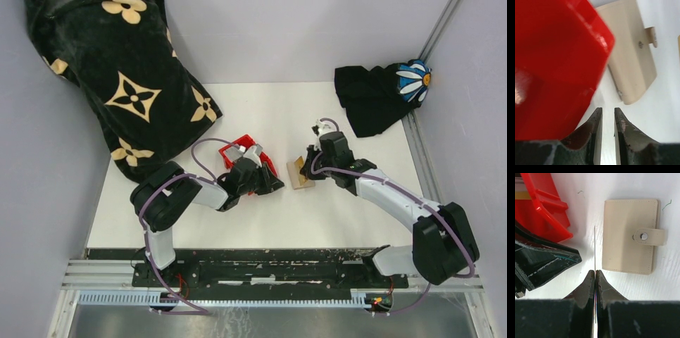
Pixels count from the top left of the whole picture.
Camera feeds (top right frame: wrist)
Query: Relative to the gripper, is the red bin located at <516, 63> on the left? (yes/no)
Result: Yes
